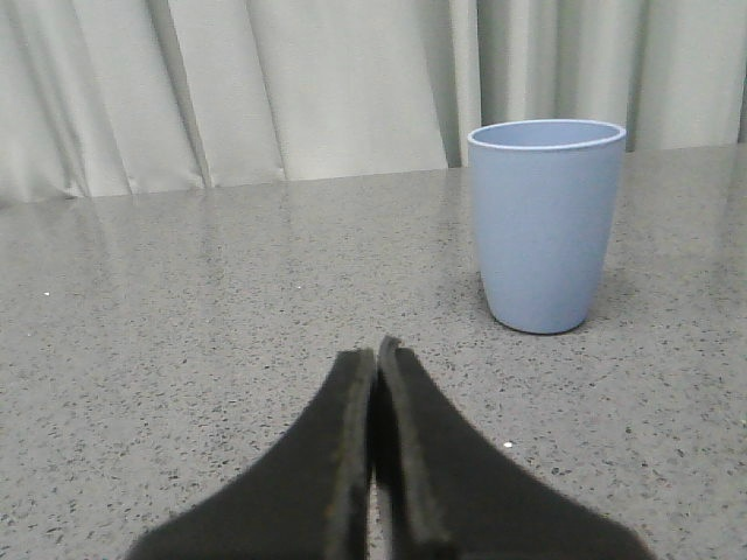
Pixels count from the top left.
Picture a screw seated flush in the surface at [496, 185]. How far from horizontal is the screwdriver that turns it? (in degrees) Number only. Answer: 5
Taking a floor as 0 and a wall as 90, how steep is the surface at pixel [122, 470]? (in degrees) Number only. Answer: 0
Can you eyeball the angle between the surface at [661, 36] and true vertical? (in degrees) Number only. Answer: 2
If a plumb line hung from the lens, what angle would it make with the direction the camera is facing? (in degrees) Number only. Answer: 66
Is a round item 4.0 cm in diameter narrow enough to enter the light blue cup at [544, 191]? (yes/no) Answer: Yes.
